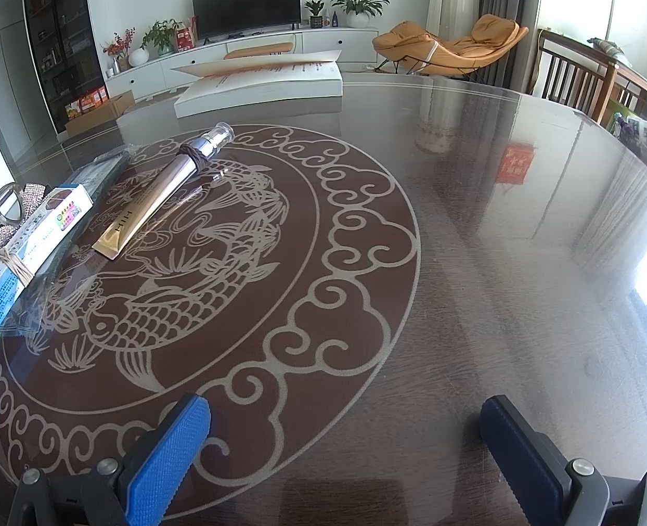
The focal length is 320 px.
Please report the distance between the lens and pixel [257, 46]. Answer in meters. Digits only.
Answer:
2.110
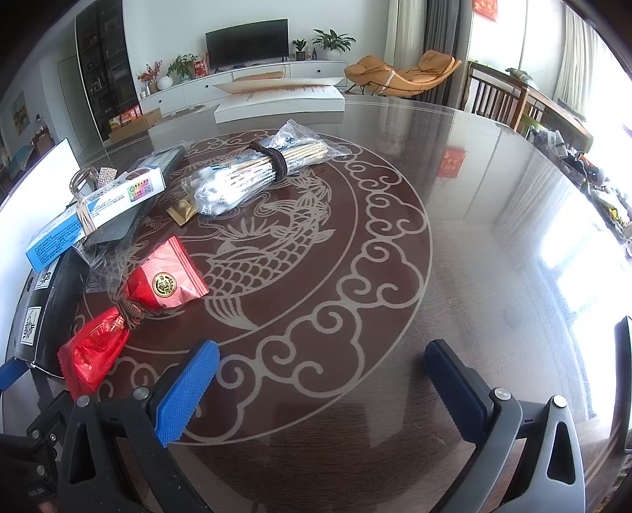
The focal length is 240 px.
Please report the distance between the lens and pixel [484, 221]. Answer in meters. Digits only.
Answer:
0.176
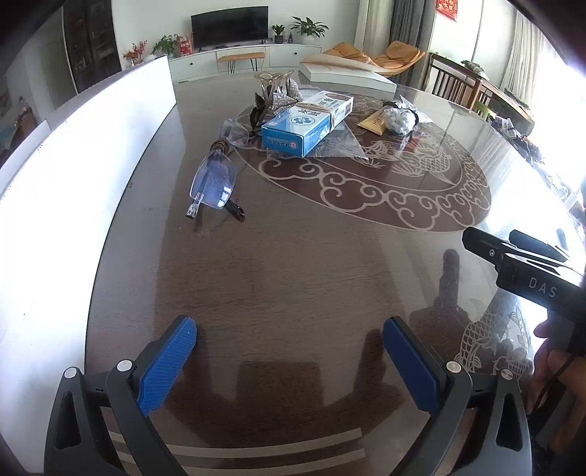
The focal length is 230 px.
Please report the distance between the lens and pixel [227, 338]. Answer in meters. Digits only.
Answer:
0.113
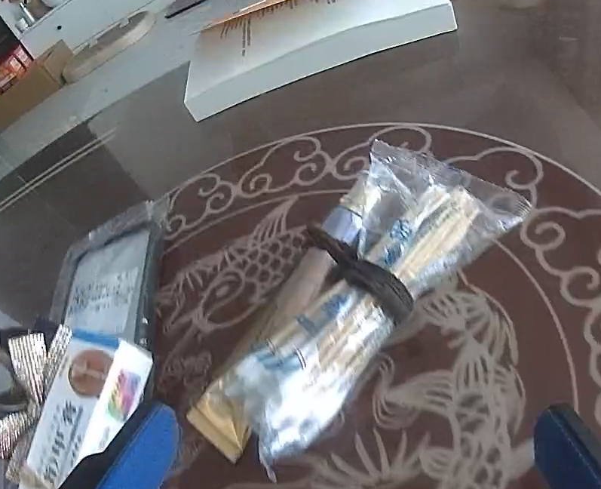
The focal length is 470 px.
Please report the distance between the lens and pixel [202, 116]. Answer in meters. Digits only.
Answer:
0.341
